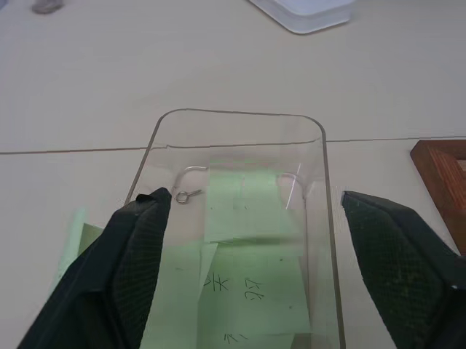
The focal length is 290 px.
Q: I'd like to know the width of the green note located at 253,296. Tell me briefly.
A: Measured across, the green note located at 253,296 comes to 0.057 m.
Q: How far into the scene is the green note located at 253,296, counting from the camera? Tell me briefly.
A: From the lens, the green note located at 253,296 is about 0.155 m away.
